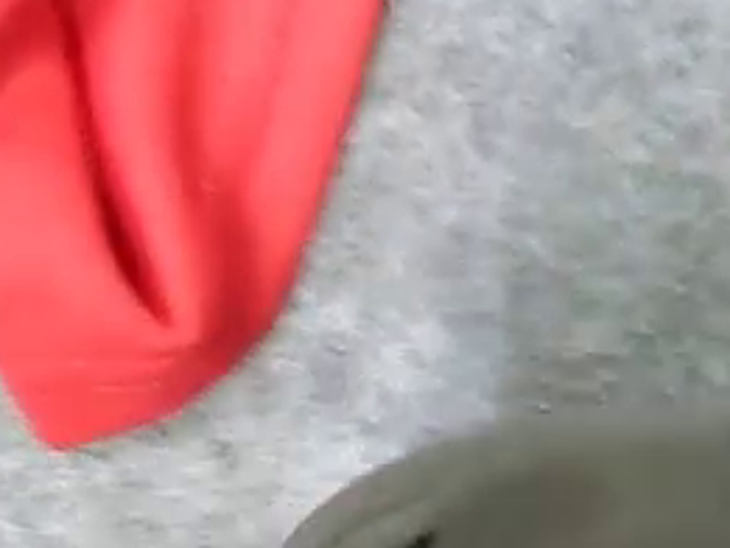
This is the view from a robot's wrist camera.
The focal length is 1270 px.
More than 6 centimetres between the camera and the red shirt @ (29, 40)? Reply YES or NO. YES
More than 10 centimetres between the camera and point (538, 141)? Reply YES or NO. YES
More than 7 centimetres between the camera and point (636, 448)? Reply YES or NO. YES
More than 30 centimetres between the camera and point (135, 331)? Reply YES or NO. NO
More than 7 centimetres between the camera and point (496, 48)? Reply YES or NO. YES
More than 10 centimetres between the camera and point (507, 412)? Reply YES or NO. YES
